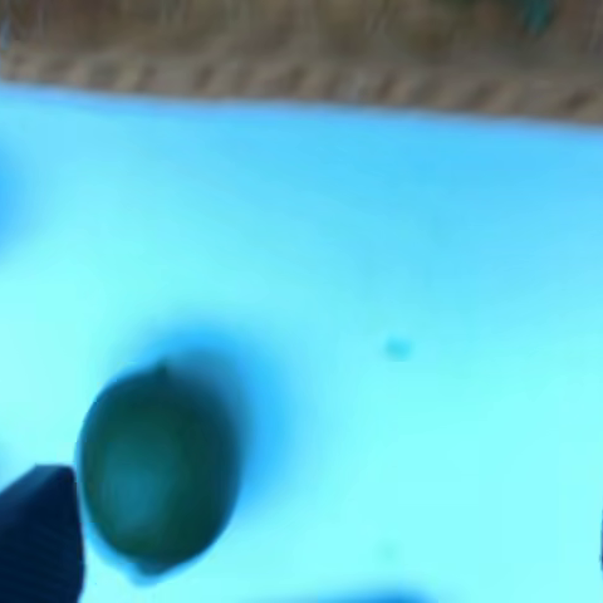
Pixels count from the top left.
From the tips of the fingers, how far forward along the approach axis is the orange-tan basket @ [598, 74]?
0.129 m
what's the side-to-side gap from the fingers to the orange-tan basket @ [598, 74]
right by 0.077 m
